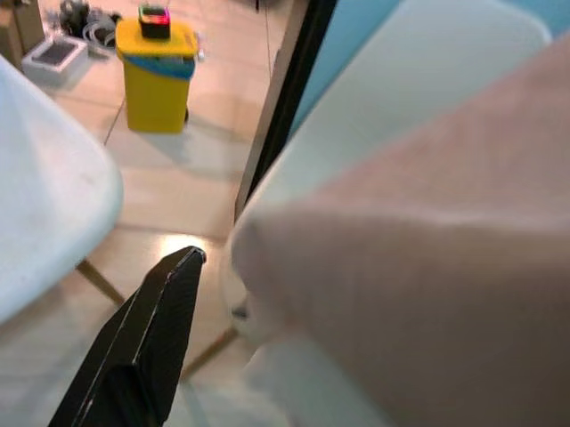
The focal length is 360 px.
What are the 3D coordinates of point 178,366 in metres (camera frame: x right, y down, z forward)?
(-0.027, 0.038, 0.088)

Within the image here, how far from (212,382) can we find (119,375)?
0.825 m

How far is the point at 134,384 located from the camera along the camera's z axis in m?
0.072

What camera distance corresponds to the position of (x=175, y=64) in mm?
1089

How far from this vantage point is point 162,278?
90 millimetres

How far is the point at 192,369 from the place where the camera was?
0.811 meters

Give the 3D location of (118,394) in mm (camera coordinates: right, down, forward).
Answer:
(-33, 35, 70)

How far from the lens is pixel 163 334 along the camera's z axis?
0.265 feet

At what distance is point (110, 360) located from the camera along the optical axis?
72mm

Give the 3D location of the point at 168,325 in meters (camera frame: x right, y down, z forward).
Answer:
(-0.028, 0.026, 0.084)

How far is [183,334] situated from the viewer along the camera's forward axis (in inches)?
3.60

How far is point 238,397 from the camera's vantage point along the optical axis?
0.805m

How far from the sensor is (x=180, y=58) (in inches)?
42.31
